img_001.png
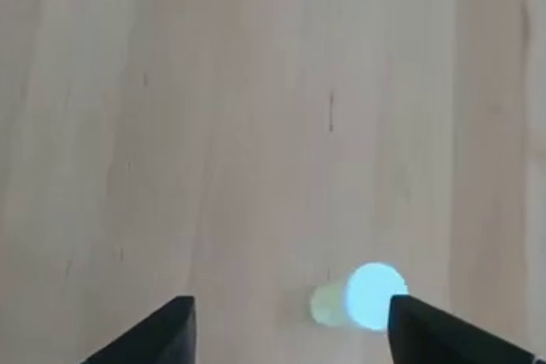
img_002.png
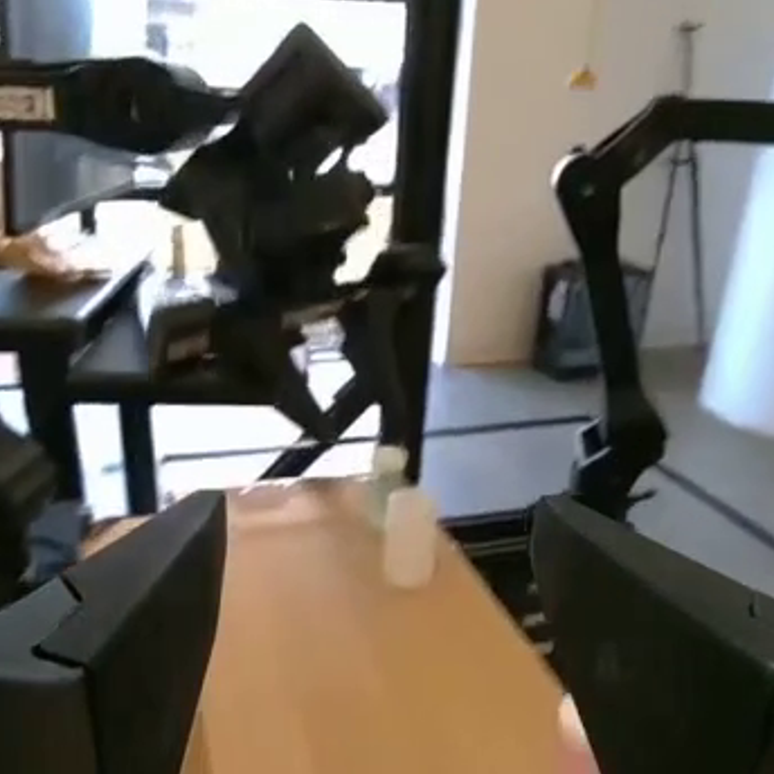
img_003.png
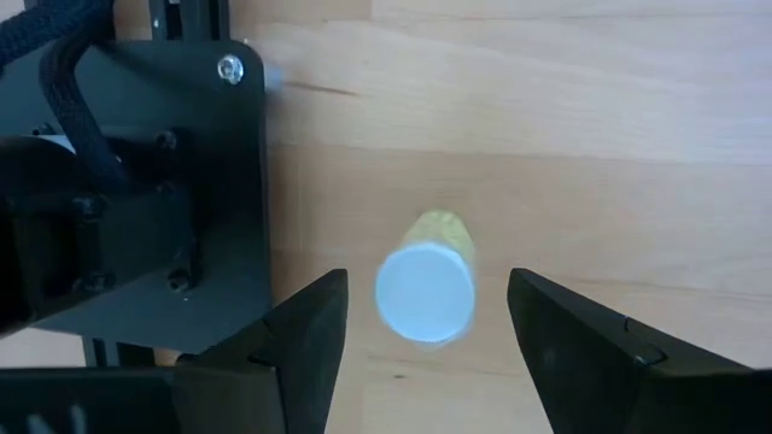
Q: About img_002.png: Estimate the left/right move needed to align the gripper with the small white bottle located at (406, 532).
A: Estimate: 4.6 centimetres right.
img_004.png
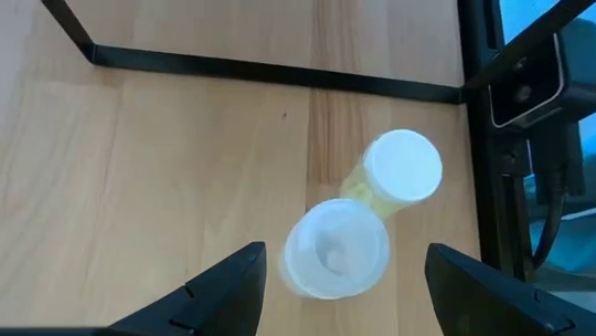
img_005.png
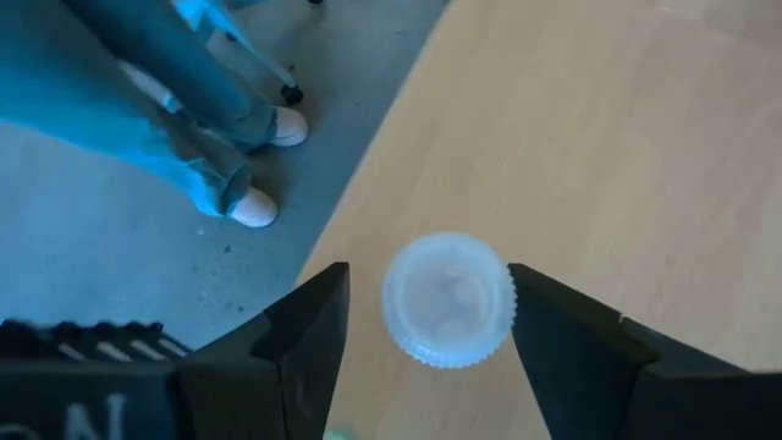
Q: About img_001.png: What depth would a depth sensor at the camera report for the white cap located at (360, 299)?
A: It's roughly 19.7 centimetres from the lens.
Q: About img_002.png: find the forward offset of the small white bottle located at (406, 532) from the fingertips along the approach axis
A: Roughly 31.9 centimetres ahead of the tips.
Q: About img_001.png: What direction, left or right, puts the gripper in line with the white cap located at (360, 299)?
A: Right for the white cap located at (360, 299).
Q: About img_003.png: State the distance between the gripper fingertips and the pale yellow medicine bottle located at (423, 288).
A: The pale yellow medicine bottle located at (423, 288) is 0.9 centimetres away.
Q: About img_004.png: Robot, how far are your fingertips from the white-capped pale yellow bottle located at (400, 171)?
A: 3.9 centimetres away.
